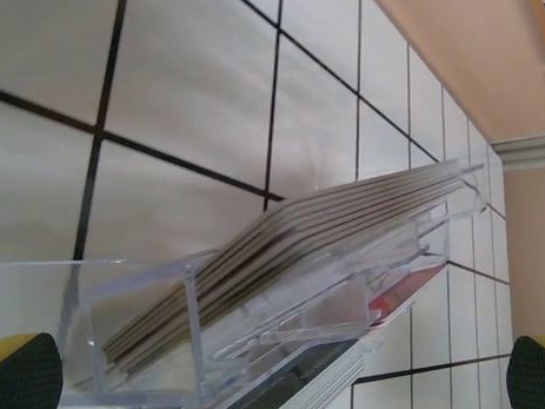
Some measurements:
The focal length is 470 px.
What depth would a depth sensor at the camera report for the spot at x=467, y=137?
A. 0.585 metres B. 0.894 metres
A. 0.585 metres
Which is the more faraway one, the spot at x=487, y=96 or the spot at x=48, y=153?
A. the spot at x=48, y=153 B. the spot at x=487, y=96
B. the spot at x=487, y=96
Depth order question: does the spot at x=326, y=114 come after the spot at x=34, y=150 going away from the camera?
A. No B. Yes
B. Yes
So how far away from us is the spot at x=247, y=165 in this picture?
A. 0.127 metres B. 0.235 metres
B. 0.235 metres
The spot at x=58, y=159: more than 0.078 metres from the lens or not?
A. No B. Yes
B. Yes
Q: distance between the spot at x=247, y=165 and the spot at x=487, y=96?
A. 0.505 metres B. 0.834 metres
A. 0.505 metres
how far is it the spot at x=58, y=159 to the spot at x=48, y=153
0.004 metres.
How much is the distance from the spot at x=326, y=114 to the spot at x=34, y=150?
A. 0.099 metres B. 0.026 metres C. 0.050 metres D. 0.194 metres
D. 0.194 metres
